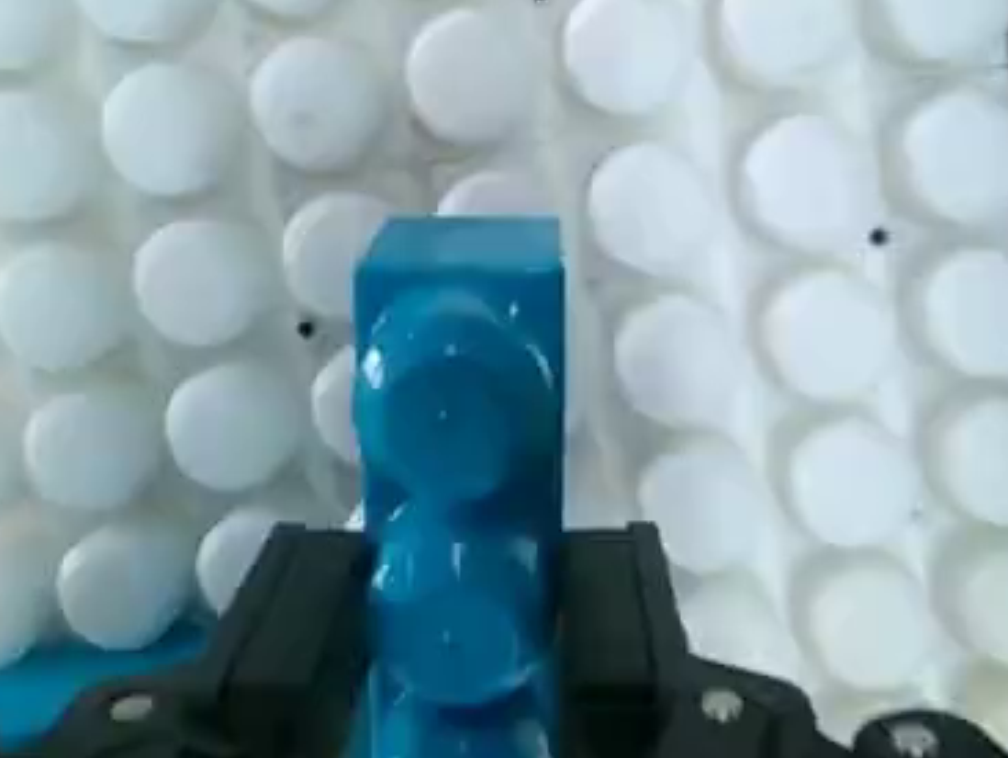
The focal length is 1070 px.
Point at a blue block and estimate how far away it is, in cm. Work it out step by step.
Location: (444, 690)
Edge pixels: (375, 551), (552, 551)
Size in the image = 552 - 375 = 177 px
True size ≈ 2.2 cm
Depth = focal length × true size / size in the image = 1070 × 2.2 / 177 = 13.3 cm
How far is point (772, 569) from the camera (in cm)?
23.1
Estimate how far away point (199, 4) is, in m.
0.21
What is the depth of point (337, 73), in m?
0.21
